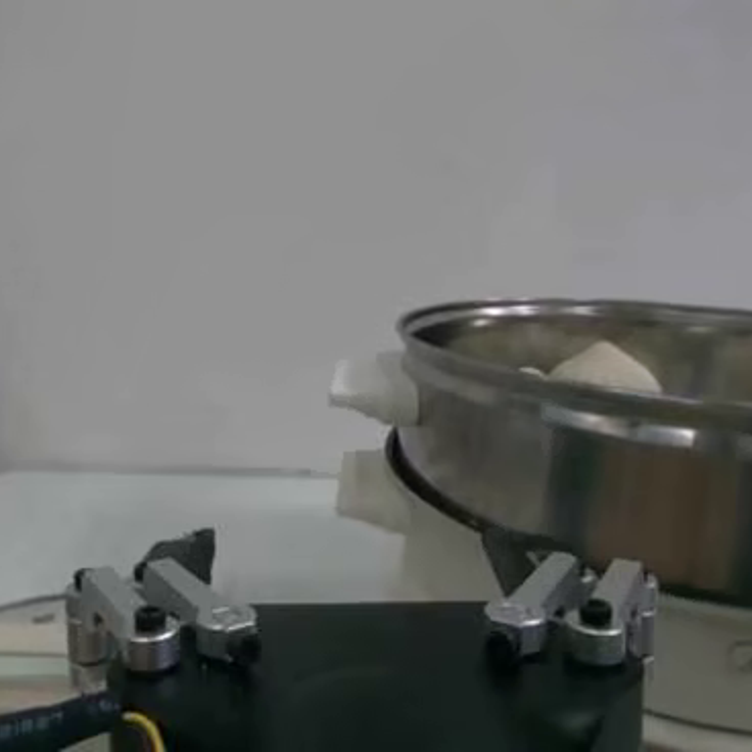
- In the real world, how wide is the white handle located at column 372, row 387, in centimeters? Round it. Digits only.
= 4
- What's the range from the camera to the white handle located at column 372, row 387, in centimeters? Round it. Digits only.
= 34
